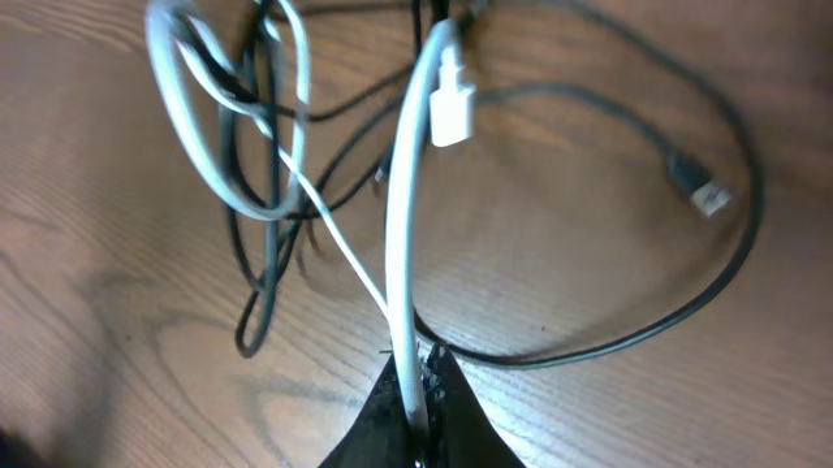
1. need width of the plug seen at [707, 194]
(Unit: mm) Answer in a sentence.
The plug seen at [707, 194] is roughly 16 mm across.
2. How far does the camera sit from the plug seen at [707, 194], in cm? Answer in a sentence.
Along the camera's viewing axis, the plug seen at [707, 194] is 20.5 cm out.
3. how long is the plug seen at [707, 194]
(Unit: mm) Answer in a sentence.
Measured end to end, the plug seen at [707, 194] is approximately 34 mm.
